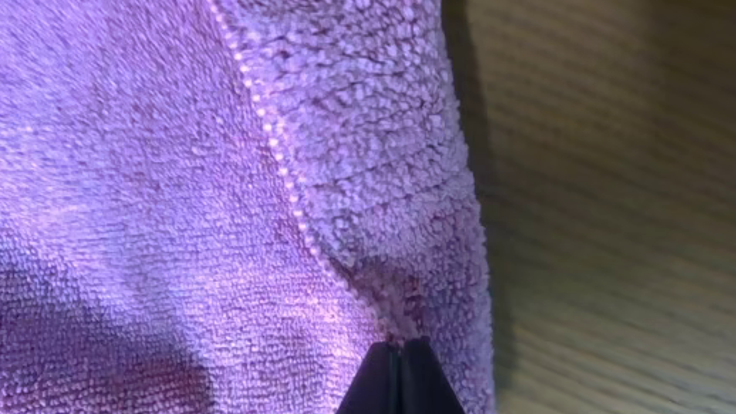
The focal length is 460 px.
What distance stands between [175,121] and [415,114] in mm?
52

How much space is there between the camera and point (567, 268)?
112 mm

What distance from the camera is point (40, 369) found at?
115 millimetres

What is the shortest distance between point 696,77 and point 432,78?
0.200ft

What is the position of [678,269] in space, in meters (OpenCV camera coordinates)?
(0.077, 0.016, 0.110)

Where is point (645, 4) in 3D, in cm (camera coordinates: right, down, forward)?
(6.1, -4.5, 9.8)

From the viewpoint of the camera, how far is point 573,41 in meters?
0.10

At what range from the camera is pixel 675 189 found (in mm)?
106

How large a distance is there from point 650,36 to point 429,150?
0.184ft

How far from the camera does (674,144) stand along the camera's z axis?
0.10 meters

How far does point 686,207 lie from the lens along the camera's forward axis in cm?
10.6

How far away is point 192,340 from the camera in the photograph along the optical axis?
11.4 centimetres

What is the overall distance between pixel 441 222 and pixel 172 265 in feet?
0.21

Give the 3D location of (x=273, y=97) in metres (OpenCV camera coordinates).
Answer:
(-0.019, -0.023, 0.096)

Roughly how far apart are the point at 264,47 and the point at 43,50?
1.91 inches

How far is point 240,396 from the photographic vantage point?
116 mm

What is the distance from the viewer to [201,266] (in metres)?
0.11
